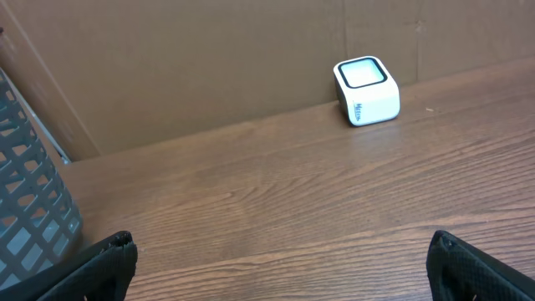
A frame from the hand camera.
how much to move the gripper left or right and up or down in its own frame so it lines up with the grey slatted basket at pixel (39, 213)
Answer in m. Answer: 0.249 metres to the left, 0.117 metres down
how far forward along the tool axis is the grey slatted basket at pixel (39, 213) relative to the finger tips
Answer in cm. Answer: About 16.1 centimetres
